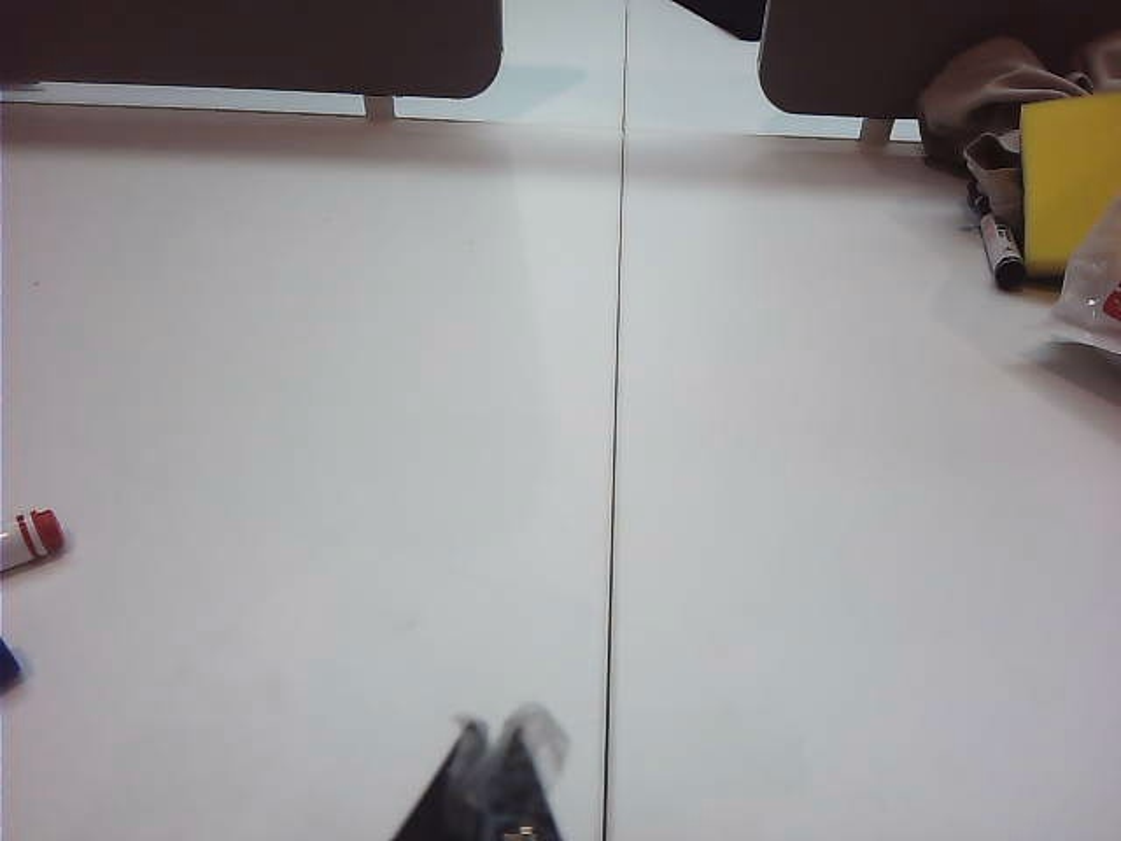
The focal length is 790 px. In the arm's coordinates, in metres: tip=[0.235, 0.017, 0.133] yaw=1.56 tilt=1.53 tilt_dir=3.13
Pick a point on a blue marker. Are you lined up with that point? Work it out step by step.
Blue marker: at (9, 663)
Going straight down, the gripper lands: below the image
Gap right in the image ≈ -0.153 m
Gap up in the image ≈ 0.088 m
Image right, in the arm's axes = (cos(yaw), sin(yaw)) = (cos(1.56), sin(1.56)) = (0.011, 1.000)
Image up, in the arm's axes = (-sin(yaw), cos(yaw)) = (-1.000, 0.011)
Move = gap right × image right + gap up × image up = -0.153 × (0.011, 1.000) + 0.088 × (-1.000, 0.011) = (-0.090, -0.152) m
New position = tip + move = (0.235, 0.017) + (-0.090, -0.152) = (0.145, -0.135) m
Length of the move = √((-0.090)² + (-0.152)²) = 0.177 m
Lined up (within 0.02 m)? 0.177 ≥ 0.02, so no
